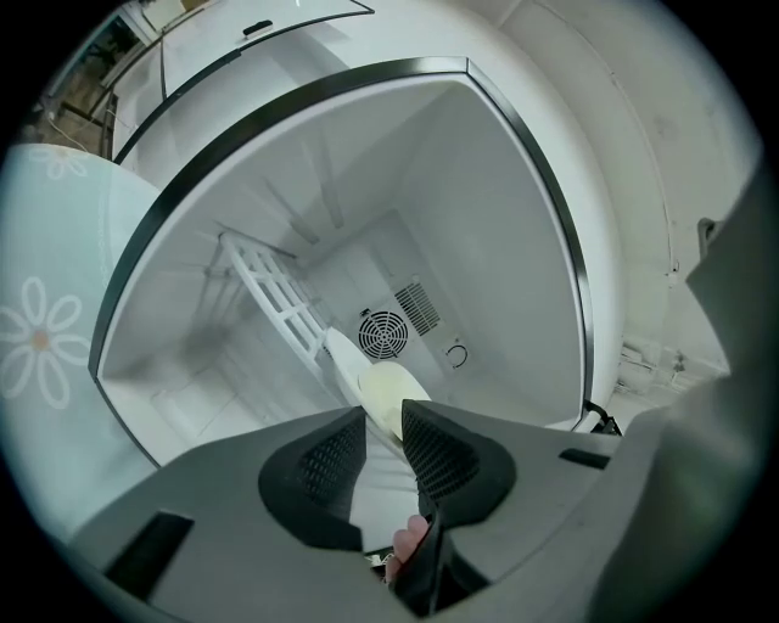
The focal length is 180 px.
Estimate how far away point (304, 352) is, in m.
0.118
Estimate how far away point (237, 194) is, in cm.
7.5
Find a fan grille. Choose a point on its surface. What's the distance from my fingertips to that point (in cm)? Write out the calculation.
Where the fingertips would meet: pixel (402, 396), depth ~ 11.0 cm
Fan grille: pixel (381, 331), depth ~ 28.3 cm
Forward = object depth - fingertip depth = 28.3 - 11.0 = 17.3 cm
Right of the fingertips ~ -2.1 cm
Down from the fingertips ~ -2.2 cm
Total distance = sqrt(forward**2 + right**2 + down**2) = sqrt(17.3**2 + (-2.1)**2 + (-2.2)**2) = 17.6 cm
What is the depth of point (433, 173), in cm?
14.5
